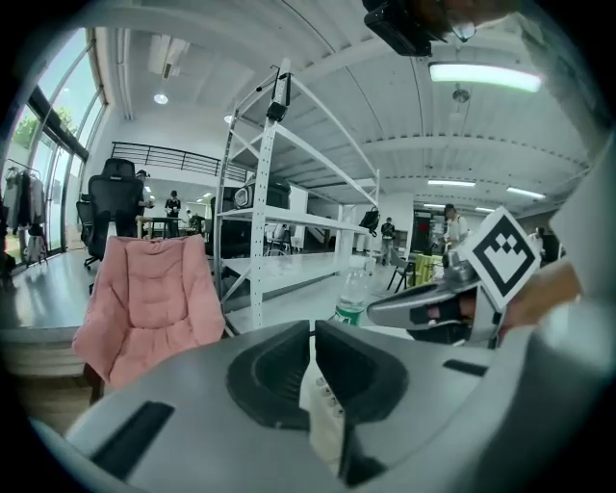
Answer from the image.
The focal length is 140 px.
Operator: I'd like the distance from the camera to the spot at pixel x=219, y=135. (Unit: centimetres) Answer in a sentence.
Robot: The z-distance from the camera to the spot at pixel x=219, y=135 is 456.1 cm.
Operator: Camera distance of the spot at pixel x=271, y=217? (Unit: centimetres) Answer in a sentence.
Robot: The depth of the spot at pixel x=271, y=217 is 65.2 cm.
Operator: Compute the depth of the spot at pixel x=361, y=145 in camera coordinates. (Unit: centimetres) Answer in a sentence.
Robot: Relative to the camera, the spot at pixel x=361, y=145 sits at a depth of 265.6 cm.
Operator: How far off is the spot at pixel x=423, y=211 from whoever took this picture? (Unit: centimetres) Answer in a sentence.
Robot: The spot at pixel x=423, y=211 appears at a camera distance of 490.6 cm.
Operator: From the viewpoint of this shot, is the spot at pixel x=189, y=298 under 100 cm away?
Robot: Yes.
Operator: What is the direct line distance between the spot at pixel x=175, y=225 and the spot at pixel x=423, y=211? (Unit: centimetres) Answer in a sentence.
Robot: As the crow flies, the spot at pixel x=175, y=225 to the spot at pixel x=423, y=211 is 804.9 cm.
